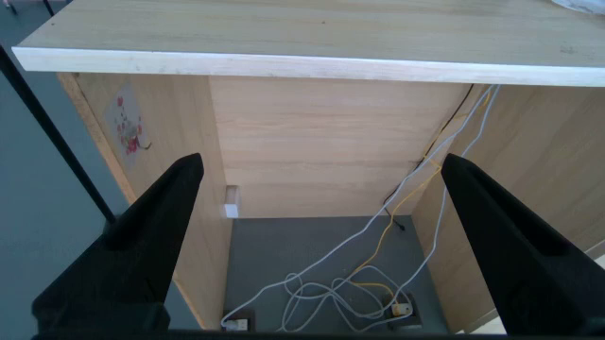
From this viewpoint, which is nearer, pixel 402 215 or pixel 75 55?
pixel 75 55

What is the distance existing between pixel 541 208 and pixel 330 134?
0.562 metres

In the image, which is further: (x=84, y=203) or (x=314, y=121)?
(x=84, y=203)

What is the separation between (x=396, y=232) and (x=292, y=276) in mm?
456

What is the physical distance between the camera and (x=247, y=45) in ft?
0.775

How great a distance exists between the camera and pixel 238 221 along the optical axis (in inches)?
49.74

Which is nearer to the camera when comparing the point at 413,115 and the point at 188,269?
the point at 188,269

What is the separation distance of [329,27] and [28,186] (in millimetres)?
1438

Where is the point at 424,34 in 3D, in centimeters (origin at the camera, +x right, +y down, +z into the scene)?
(10.7, -12.6, 28.3)

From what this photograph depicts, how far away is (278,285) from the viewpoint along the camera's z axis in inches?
44.20

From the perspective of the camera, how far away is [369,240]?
1.253m

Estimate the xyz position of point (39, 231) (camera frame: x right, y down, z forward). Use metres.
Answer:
(-0.957, 0.200, 1.134)

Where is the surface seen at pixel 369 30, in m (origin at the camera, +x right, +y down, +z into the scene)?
(0.056, -0.128, 0.279)

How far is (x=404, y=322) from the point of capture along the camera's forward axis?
1.081m

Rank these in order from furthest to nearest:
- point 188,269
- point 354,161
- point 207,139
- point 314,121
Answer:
point 354,161
point 314,121
point 207,139
point 188,269

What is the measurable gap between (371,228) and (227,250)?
22.50 inches

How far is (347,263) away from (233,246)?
16.93 inches

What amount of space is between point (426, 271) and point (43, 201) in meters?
1.464

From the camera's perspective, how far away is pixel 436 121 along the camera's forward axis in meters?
0.973

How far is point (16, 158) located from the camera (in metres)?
1.248

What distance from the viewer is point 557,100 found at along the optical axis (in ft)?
2.265

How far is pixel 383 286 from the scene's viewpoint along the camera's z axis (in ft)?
3.765

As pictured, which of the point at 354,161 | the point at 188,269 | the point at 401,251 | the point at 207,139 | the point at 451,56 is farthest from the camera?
the point at 401,251
